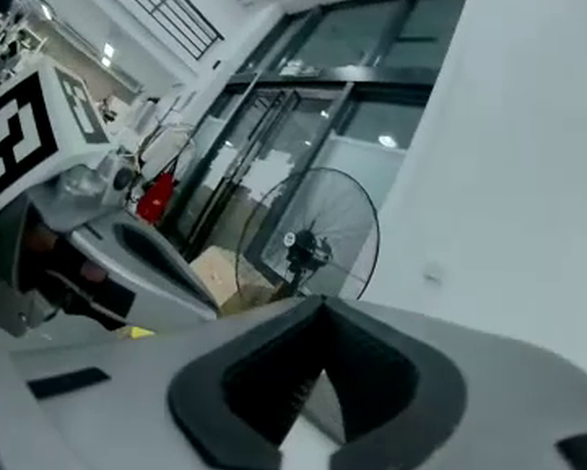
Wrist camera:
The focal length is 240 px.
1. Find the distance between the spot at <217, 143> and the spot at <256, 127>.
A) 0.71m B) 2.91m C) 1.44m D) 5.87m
A)
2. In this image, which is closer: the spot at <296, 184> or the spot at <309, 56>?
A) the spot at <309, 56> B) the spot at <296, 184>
B)
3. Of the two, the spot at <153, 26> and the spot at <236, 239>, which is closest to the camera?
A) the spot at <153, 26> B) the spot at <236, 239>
B)
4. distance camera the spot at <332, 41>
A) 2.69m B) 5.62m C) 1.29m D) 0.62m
A)
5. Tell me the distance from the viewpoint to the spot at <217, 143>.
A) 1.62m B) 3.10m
B)
